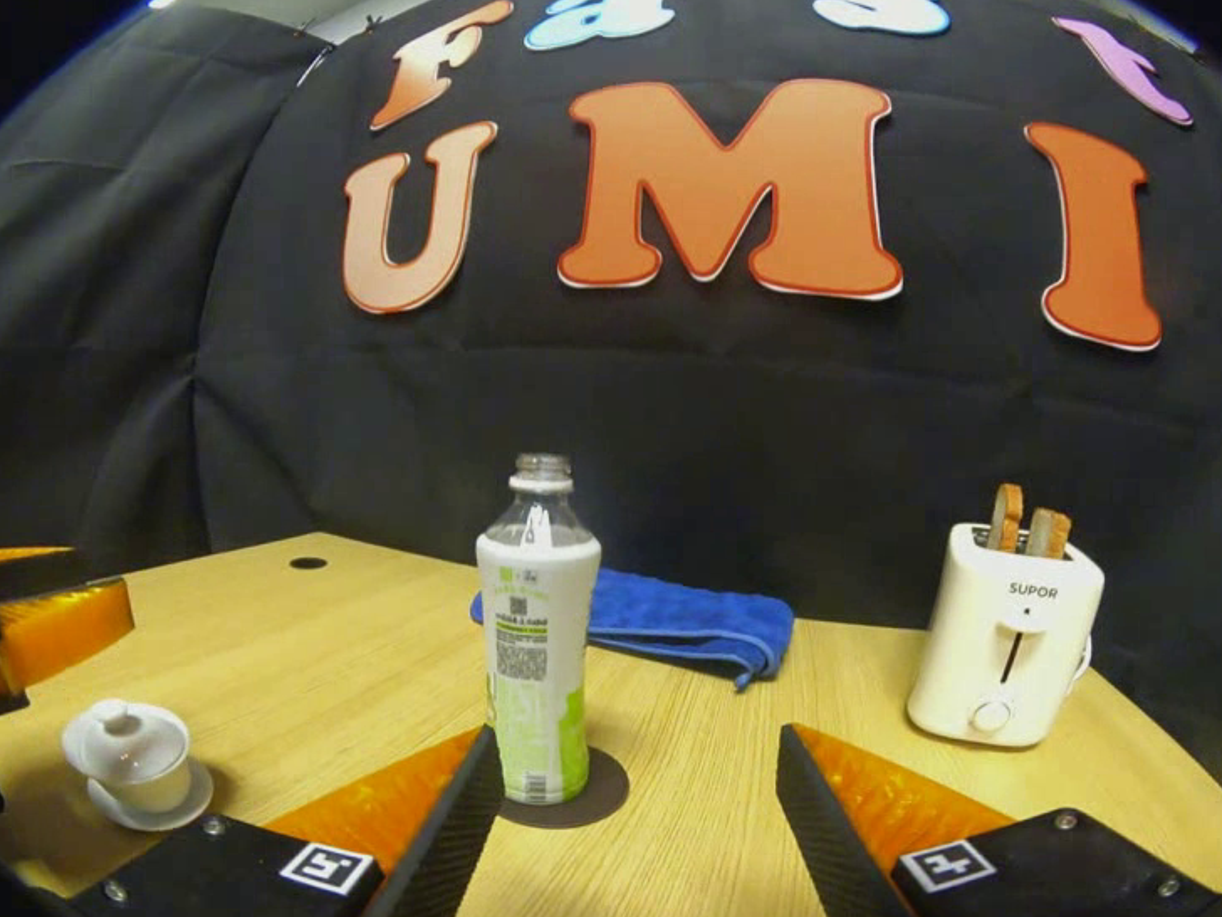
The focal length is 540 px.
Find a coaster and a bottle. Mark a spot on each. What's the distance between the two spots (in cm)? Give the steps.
Coaster: at (590, 803), depth: about 27.6 cm
Bottle: at (537, 644), depth: about 24.5 cm
Difference in the image plane: about 12.9 cm
Depth difference = 27.6 - 24.5 = 3.1 cm
Total distance = sqrt(difference in the image plane^2 + depth difference^2) = sqrt(12.9^2 + 3.1^2) = 13.3 cm
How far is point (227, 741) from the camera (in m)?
0.27
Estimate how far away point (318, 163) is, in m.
0.66
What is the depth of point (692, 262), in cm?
50.5
